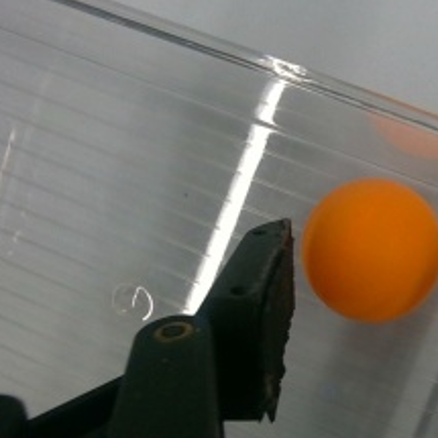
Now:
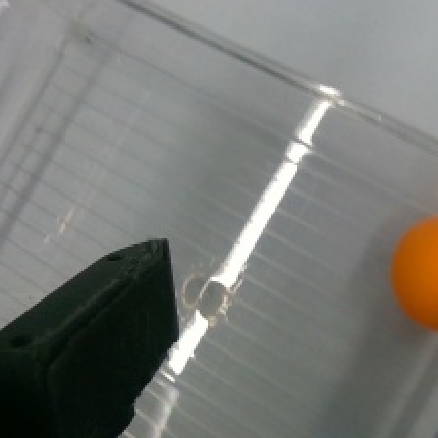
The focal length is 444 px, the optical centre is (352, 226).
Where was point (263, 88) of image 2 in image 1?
[165, 47]
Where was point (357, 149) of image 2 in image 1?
[287, 108]
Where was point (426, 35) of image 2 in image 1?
out of view
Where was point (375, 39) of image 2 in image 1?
out of view
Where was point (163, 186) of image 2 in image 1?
[67, 182]
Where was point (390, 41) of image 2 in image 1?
out of view
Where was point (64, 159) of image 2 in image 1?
out of view
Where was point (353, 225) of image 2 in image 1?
[294, 199]
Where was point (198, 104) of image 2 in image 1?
[91, 78]
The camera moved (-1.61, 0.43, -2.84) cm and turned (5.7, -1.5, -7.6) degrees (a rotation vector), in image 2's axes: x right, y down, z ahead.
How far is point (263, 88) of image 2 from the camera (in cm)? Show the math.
Match in image 1: (165, 47)
Lens distortion: small
With the camera's turn undone = (165, 47) rotated by (-5.7, 1.5, 7.6) degrees = (206, 77)
Parallax in x = 206 - 263 = -57 px
Pixels from centre = 206 - 352 = -146 px
Depth = (focal length · move right - pixels from centre · move ahead) / parallax = (444 · (-1.61) - (-146) · (-2.84)) / (-57) = (-714.84 - 414.64) / (-57) = -1129.48 / (-57) = 19.8 cm
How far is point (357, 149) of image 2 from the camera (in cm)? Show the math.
Match in image 1: (287, 108)
Lens distortion: small
With the camera's turn undone = (287, 108) rotated by (-5.7, 1.5, 7.6) degrees = (313, 148)
Parallax in x = 313 - 357 = -44 px
Pixels from centre = 313 - 352 = -39 px
Depth = (focal length · move right - pixels from centre · move ahead) / parallax = (444 · (-1.61) - (-39) · (-2.84)) / (-44) = (-714.84 - 110.76) / (-44) = -825.6 / (-44) = 18.8 cm
